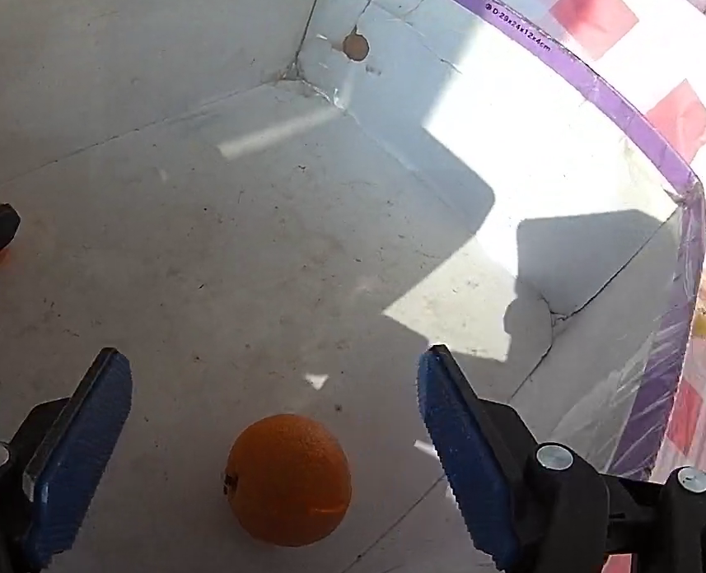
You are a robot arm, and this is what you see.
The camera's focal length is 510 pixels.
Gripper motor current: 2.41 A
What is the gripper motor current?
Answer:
The gripper motor current is 2.41 A.
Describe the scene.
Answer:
A gripper with two blue-padded fingers is held over a worn white box with a purple rim, and a round orange fruit lies between the fingers. Sunlight casts bright patches and shadows across the inside of the box. A red and white patterned surface shows outside it on the right.
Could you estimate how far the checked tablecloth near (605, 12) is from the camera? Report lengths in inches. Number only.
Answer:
12.8
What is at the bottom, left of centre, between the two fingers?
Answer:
It is an orange.
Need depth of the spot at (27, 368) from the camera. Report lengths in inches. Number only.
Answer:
6.8
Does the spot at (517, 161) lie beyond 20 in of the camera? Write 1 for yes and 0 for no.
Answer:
0
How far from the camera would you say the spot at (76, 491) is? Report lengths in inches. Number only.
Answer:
2.8
